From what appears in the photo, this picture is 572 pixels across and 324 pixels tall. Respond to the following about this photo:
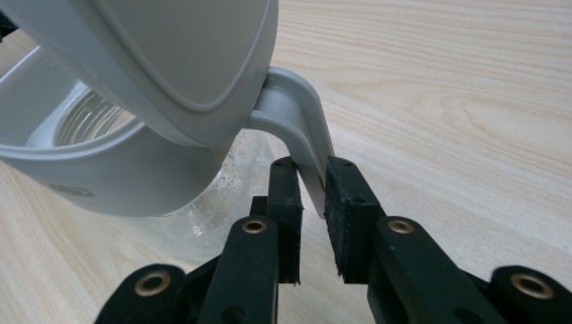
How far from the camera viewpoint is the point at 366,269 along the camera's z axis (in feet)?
0.256

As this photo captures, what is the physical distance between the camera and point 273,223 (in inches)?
2.78

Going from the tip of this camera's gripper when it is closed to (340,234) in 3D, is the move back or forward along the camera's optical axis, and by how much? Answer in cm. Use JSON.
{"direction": "back", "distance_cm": 3.2}

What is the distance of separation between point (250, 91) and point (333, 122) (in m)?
0.122

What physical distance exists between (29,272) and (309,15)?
11.61 inches

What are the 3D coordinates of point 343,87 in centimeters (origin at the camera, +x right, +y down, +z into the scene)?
(4.2, -5.5, 21.5)

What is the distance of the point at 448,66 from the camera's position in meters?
0.205

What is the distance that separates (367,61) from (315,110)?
0.139 metres

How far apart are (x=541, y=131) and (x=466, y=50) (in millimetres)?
81

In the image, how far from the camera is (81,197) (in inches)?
3.54

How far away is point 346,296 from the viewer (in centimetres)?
13.6

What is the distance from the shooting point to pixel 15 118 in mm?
99

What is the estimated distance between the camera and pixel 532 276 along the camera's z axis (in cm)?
5.7

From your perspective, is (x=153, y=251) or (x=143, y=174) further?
(x=153, y=251)

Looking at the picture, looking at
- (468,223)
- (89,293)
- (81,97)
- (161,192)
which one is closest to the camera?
(161,192)

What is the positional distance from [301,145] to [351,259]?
0.125 ft

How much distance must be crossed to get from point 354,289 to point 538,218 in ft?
0.308

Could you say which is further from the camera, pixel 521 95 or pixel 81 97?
pixel 521 95

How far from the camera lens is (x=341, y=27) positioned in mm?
259

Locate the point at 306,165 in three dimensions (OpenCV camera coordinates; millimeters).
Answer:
(8, 1, 104)

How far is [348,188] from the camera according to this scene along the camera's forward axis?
83 mm

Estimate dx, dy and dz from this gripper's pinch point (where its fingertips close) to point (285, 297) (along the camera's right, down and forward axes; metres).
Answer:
(-0.009, 0.059, 0.029)

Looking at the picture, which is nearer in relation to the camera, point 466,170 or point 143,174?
point 143,174

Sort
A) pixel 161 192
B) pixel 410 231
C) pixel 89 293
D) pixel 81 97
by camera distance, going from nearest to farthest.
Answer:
pixel 410 231 → pixel 161 192 → pixel 81 97 → pixel 89 293

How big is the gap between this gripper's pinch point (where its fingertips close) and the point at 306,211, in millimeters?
57

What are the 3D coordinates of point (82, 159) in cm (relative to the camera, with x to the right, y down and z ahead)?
(-5.2, 0.0, 7.5)

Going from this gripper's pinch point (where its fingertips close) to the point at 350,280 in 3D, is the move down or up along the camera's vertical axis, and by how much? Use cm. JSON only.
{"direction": "down", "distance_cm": 2.6}
